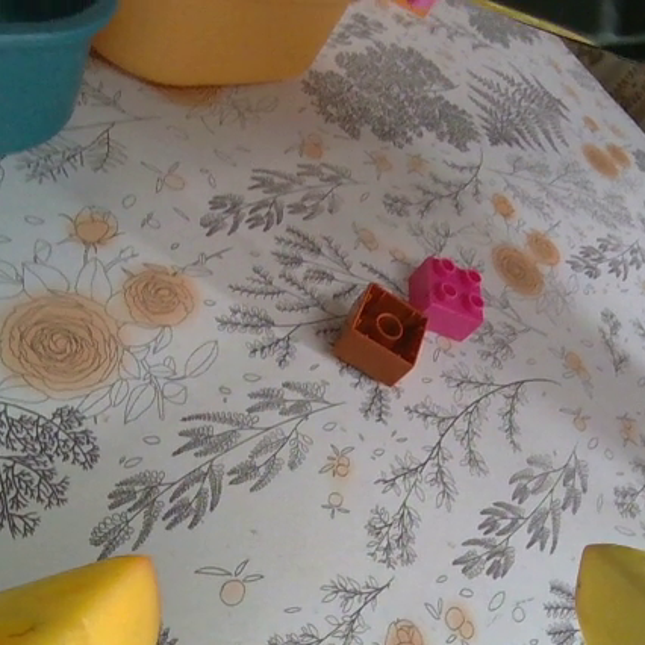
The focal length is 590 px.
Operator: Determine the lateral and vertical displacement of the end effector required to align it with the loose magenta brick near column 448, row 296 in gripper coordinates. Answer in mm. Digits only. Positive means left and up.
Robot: [-41, -21]
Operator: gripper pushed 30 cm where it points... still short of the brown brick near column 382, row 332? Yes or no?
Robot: no
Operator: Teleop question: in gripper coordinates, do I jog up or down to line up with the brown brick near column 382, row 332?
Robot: down
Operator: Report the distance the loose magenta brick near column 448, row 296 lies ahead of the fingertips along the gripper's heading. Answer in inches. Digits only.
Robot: 7.7
